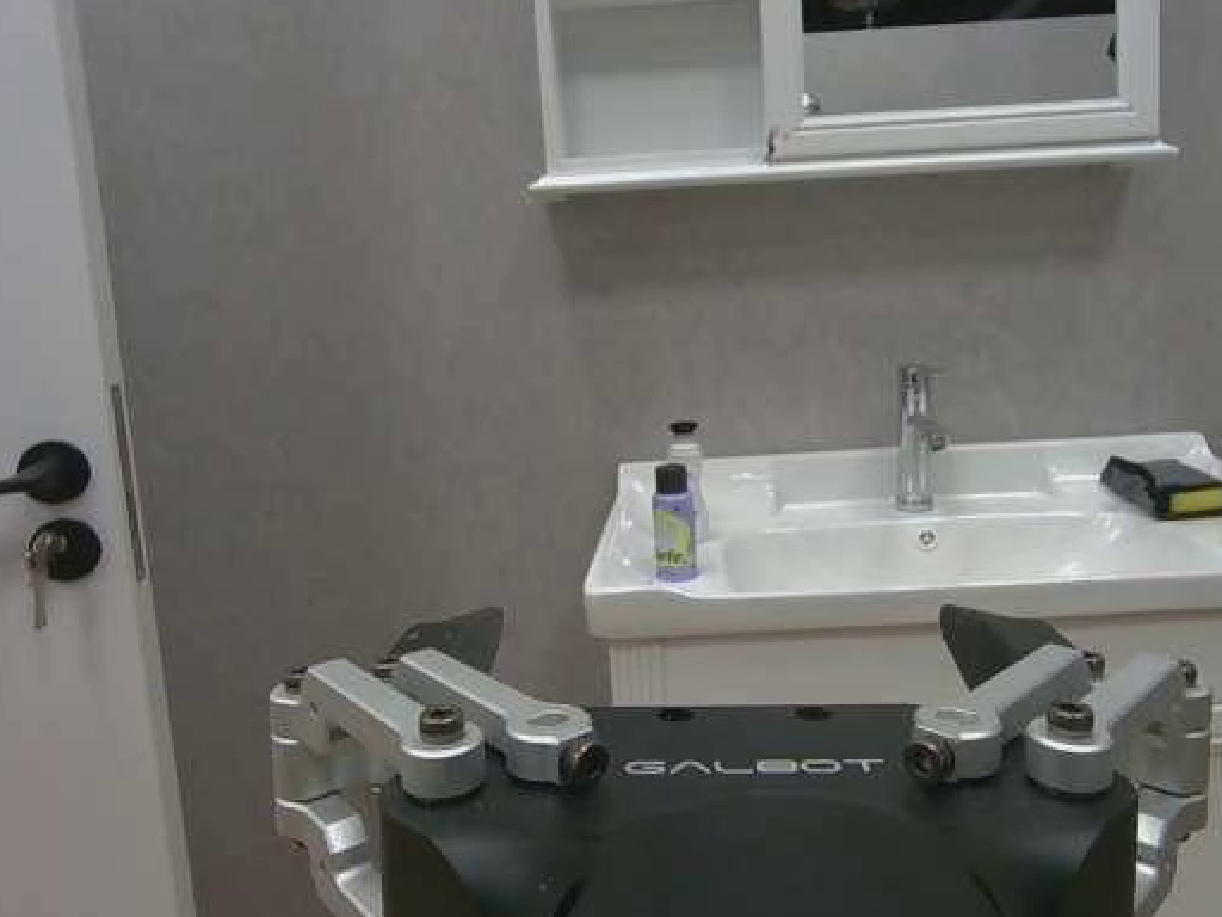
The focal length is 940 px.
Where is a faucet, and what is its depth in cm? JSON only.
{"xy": [922, 438], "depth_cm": 120.3}
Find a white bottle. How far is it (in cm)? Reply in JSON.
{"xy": [683, 431], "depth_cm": 110.6}
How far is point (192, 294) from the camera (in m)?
1.273
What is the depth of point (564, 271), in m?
1.264
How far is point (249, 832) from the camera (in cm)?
139.3
